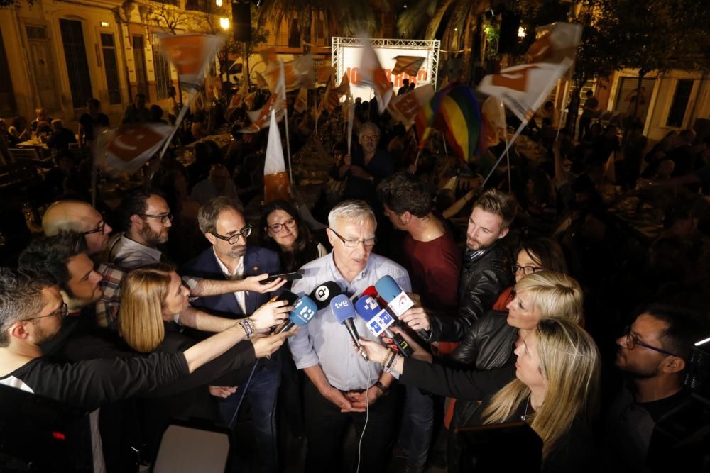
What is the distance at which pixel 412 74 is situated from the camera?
324 inches

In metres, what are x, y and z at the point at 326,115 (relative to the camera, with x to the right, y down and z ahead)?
(-0.87, -3.74, 13.70)

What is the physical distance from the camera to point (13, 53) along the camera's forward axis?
14.6m

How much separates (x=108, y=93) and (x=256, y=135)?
54.9 ft

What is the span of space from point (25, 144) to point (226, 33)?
1283 centimetres

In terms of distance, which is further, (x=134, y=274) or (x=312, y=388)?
(x=312, y=388)

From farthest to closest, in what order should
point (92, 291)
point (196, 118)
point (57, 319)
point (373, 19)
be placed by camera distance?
point (373, 19) > point (196, 118) > point (92, 291) > point (57, 319)

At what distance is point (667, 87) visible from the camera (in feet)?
51.6

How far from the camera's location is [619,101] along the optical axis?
62.8 feet

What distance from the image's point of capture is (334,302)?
2.07 m

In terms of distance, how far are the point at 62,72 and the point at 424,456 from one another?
20.0 m

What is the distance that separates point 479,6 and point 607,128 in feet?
41.6

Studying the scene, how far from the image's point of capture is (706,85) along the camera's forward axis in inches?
563

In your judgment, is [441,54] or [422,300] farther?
[441,54]

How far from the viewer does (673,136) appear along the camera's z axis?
744 cm

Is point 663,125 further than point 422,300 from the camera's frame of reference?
Yes

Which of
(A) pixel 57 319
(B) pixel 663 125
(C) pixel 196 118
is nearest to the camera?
(A) pixel 57 319

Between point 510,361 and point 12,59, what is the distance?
18.5 meters

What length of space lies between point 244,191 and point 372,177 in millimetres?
1671

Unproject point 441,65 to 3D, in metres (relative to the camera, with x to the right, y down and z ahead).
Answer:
(4.44, -8.73, 22.53)

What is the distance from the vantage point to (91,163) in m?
5.36

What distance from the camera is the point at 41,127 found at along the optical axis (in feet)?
31.2

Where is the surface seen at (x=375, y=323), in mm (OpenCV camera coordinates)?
(92, 395, 2016)
